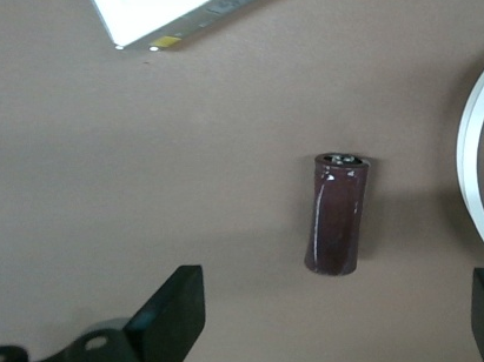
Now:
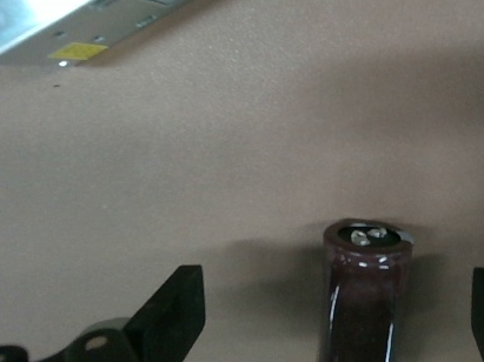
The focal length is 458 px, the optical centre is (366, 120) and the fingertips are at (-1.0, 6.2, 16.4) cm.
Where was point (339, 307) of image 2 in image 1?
[322, 200]
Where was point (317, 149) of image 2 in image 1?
[312, 107]
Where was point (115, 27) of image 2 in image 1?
[189, 27]
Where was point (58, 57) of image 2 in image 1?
[153, 44]
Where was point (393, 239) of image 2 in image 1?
[358, 162]
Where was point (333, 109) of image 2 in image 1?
[323, 83]
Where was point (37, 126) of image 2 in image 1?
[131, 89]
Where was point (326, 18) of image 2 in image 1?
[320, 24]
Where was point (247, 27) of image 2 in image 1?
[270, 28]
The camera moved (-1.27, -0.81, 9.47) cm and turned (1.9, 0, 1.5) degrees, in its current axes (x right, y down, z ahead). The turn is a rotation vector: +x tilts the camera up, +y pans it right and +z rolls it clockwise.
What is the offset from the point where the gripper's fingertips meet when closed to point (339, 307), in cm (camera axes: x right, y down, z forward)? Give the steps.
In image 1: (322, 200)
Lens distortion: small
With the camera's turn undone = (322, 200) rotated by (-1.9, 0, -1.5) degrees = (324, 217)
Disparity in y = 217 - 307 = -90 px
Pixels from centre = 217 - 120 = 97 px
Depth = (focal length * move down - pixels from centre * move ahead) / disparity = (458 * (-0.81) - 97 * 9.47) / (-90) = (-370.98 - 918.59) / (-90) = -1289.57 / (-90) = 14.3 cm
Right of the camera = (x - centre x) * depth / focal length = (339 - 366) * 14.3 / 458 = -0.8 cm
Down from the camera = (y - centre y) * depth / focal length = (307 - 120) * 14.3 / 458 = 5.8 cm
Offset = (right, down, depth) - fingertips = (-0.8, 5.8, 14.3) - (-1.0, 6.2, 16.4) = (0.2, -0.4, -2.1) cm
Would the fingertips close on that exact spot? yes
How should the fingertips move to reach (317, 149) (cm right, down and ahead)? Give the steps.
In image 1: (312, 107)
Lens distortion: small
With the camera's turn undone = (312, 107) rotated by (-1.9, 0, -1.5) degrees = (312, 124)
Disparity in y = 124 - 149 = -25 px
Pixels from centre = 124 - 120 = 4 px
Depth = (focal length * move down - pixels from centre * move ahead) / disparity = (458 * (-0.81) - 4 * 9.47) / (-25) = (-370.98 - 37.88) / (-25) = -408.86 / (-25) = 16.4 cm
Right of the camera = (x - centre x) * depth / focal length = (317 - 366) * 16.4 / 458 = -1.8 cm
Down from the camera = (y - centre y) * depth / focal length = (149 - 120) * 16.4 / 458 = 1.0 cm
Offset = (right, down, depth) - fingertips = (-1.8, 1.0, 16.4) - (-1.0, 6.2, 16.4) = (-0.8, -5.2, 0.0) cm
Would the fingertips close on that exact spot? no
